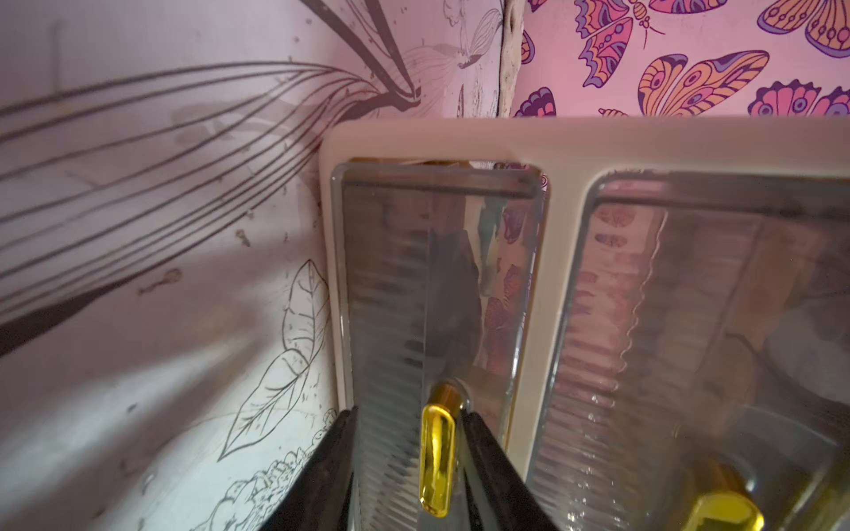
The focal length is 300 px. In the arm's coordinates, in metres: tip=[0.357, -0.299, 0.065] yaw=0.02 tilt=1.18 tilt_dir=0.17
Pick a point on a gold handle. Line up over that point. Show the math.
Gold handle: pixel (437, 459)
Where the gripper would land: (282, 382)
Error right in the picture ≈ 0.009 m
Error up in the picture ≈ -0.019 m
Picture right, in the arm's axes = (cos(yaw), sin(yaw)) = (cos(0.02), sin(0.02)) = (1.000, 0.020)
Picture up, in the arm's axes = (-sin(yaw), cos(yaw)) = (-0.020, 1.000)
Move = error right · picture right + error up · picture up = 0.009 · (1.000, 0.020) + (-0.019) · (-0.020, 1.000) = (0.009, -0.019) m
Target = tip + move = (0.357, -0.299) + (0.009, -0.019) = (0.366, -0.318) m
Distance to move = √(0.009² + (-0.019)²) = 0.021 m
Already lined up (within 0.02 m)? 0.021 ≥ 0.02, so no
